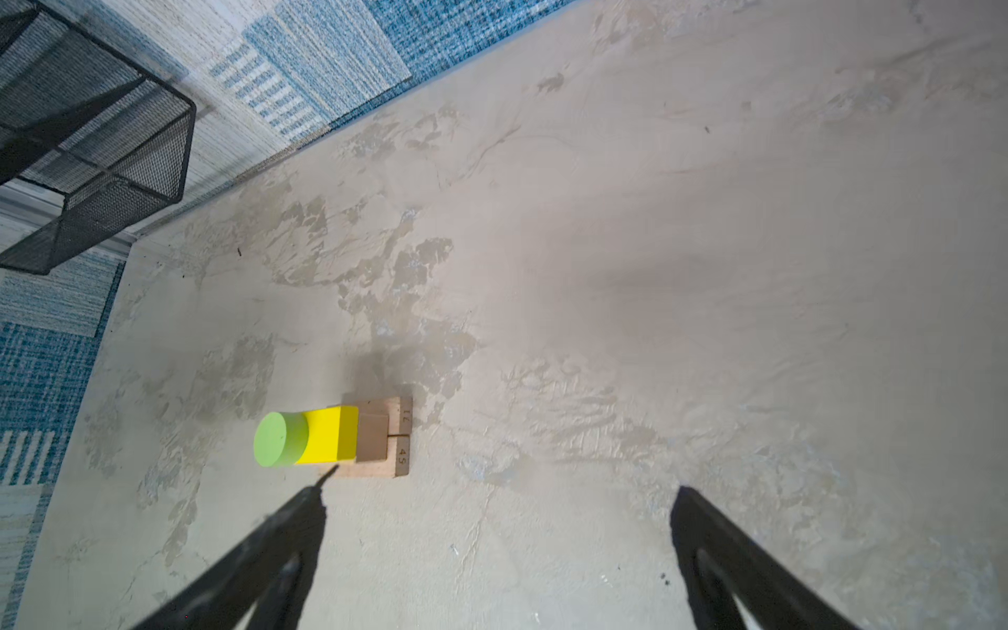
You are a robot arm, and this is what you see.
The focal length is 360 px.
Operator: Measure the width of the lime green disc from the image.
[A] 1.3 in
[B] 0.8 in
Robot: A
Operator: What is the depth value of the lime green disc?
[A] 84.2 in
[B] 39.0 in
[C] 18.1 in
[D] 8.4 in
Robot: D
